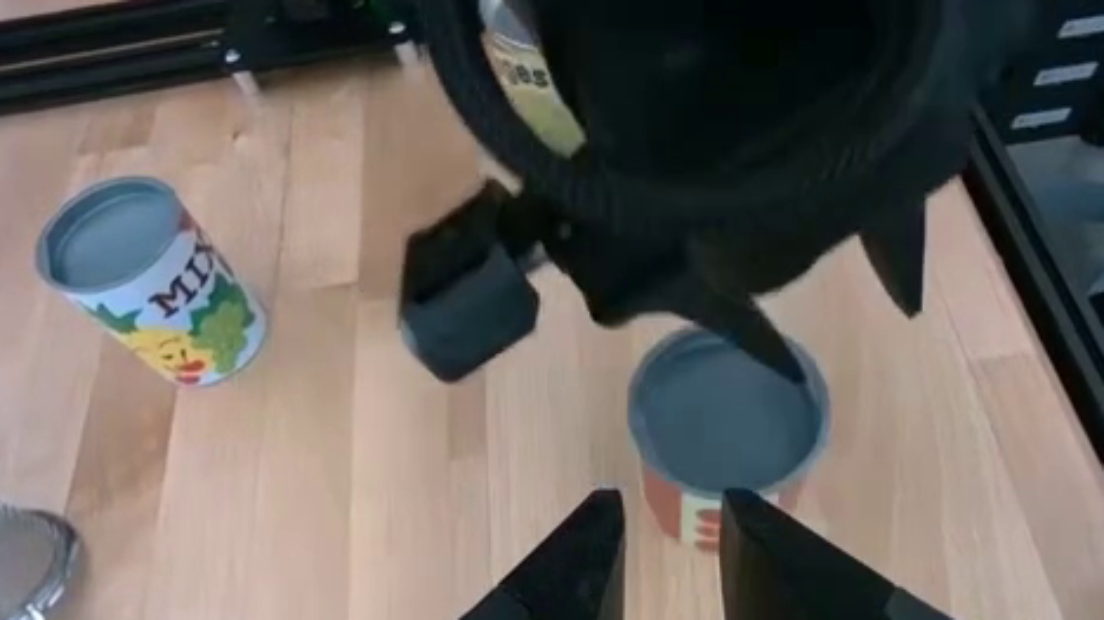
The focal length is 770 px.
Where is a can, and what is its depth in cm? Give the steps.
Position in the image: (130, 260)
Edges: (116, 333), (199, 230)
Size in the image = √((199 - 116)² + (333 - 230)²) = 132 px
Actual size ≈ 6.0 cm
Distance from the camera = focal length · actual size / size in the image = 770 · 6.0 / 132 = 35.0 cm
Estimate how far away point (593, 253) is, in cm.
17.9
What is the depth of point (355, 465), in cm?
36.1
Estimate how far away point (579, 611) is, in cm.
6.9
